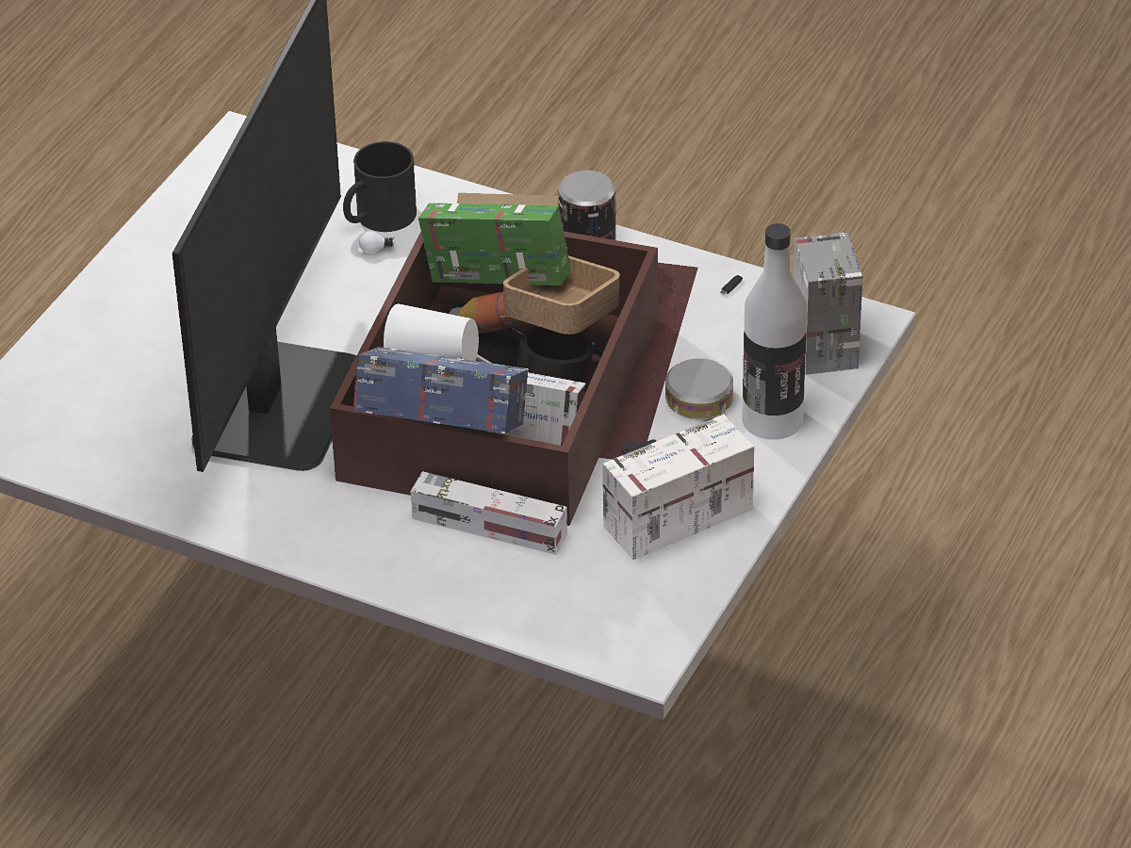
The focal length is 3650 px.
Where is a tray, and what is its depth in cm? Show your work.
Location: (565, 301)
Endpoints: (509, 277), (612, 309)
Size in the image = √((612 - 509)² + (309 - 277)²) = 108 px
Actual size ≈ 13.6 cm
Depth = focal length · actual size / size in the image = 3650 · 13.6 / 108 = 459.6 cm
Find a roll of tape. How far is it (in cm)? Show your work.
Location: (556, 354)
Endpoints: (519, 351), (591, 362)
Size in the image = √((591 - 519)² + (362 - 351)²) = 73 px
Actual size ≈ 9.2 cm
Depth = focal length · actual size / size in the image = 3650 · 9.2 / 73 = 460.0 cm
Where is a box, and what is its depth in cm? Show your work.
Location: (440, 389)
Endpoints: (356, 377), (524, 402)
Size in the image = √((524 - 356)² + (402 - 377)²) = 170 px
Actual size ≈ 20.5 cm
Depth = focal length · actual size / size in the image = 3650 · 20.5 / 170 = 440.1 cm
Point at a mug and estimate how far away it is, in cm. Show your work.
Location: (383, 187)
Endpoints: (379, 141), (379, 231)
Size in the image = 231 - 141 = 90 px
Actual size ≈ 12.0 cm
Depth = focal length · actual size / size in the image = 3650 · 12.0 / 90 = 486.7 cm
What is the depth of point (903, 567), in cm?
525.1
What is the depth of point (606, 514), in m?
4.387
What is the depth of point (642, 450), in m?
4.354
